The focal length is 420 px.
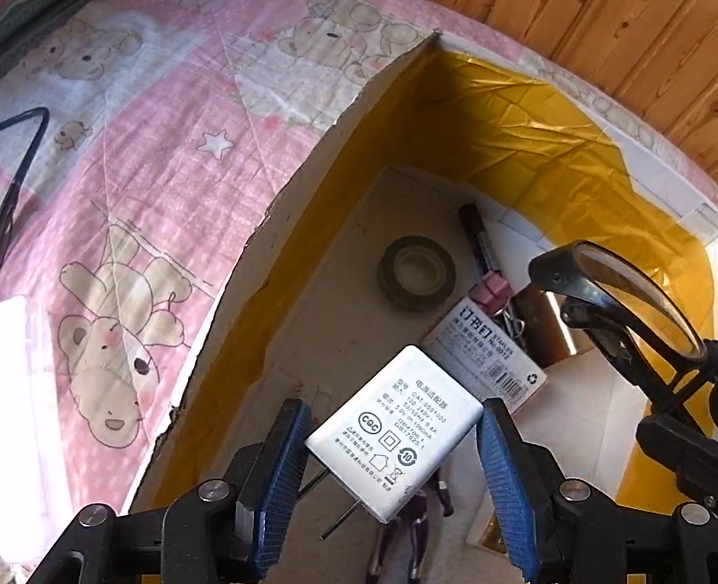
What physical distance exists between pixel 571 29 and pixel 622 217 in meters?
0.297

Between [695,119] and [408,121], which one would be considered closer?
[408,121]

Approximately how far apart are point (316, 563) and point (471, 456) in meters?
0.105

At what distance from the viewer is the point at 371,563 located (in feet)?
0.607

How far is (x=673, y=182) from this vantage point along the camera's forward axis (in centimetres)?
19.2

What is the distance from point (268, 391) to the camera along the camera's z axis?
0.711 feet

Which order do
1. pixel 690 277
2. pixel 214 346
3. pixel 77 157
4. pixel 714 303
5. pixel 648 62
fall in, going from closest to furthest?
pixel 214 346, pixel 714 303, pixel 690 277, pixel 77 157, pixel 648 62

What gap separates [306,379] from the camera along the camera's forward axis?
22.3cm

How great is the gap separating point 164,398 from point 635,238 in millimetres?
306

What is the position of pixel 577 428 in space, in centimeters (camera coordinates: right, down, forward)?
(14.1, 8.9, 24.0)

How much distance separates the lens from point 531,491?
0.074 meters

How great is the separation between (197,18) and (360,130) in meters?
0.304

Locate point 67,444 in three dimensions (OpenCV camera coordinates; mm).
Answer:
(-162, 82, 182)

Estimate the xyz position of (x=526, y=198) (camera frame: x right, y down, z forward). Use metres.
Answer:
(0.112, -0.063, 0.264)

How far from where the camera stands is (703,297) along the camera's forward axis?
20.0 cm

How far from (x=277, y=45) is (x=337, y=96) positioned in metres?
0.088

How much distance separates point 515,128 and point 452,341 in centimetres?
12.9

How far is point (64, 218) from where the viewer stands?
233mm

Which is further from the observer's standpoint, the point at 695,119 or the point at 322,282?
the point at 695,119

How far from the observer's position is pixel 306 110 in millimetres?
308

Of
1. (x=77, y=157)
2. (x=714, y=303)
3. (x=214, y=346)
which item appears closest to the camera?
(x=214, y=346)

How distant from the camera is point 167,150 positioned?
270 millimetres
